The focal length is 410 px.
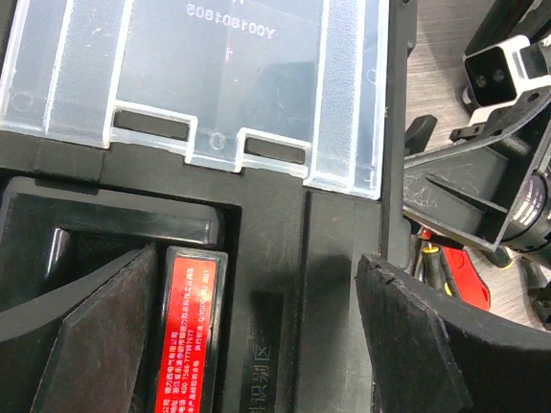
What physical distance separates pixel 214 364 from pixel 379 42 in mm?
136

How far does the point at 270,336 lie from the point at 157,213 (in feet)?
0.187

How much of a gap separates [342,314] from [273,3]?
0.116m

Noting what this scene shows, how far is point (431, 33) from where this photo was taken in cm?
45.7

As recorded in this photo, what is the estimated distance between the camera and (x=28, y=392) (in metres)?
0.068

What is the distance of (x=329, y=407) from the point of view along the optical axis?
14.4cm

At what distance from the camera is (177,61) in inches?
5.42

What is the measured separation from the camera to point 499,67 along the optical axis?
11.93 inches

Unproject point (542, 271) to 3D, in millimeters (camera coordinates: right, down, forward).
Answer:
(293, 72, 460)

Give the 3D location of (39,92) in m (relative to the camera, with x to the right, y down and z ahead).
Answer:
(-0.073, -0.035, 0.124)

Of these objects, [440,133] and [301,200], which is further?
[440,133]

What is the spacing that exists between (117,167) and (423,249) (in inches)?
12.59

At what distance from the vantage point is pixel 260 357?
0.141 metres

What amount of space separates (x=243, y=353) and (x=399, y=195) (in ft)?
0.272

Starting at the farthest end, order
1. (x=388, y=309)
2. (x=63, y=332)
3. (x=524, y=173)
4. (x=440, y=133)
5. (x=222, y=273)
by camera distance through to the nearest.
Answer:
(x=440, y=133) > (x=524, y=173) > (x=222, y=273) > (x=388, y=309) > (x=63, y=332)

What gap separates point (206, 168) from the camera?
0.138 metres

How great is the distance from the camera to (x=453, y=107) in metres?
0.455

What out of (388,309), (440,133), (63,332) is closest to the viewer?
(63,332)

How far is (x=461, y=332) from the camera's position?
3.00 inches

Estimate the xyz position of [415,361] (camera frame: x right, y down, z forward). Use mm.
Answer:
(31, 35, 94)

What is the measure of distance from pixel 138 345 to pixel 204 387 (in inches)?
1.00

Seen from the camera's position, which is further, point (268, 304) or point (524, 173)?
point (524, 173)

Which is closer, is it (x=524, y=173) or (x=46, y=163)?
(x=46, y=163)
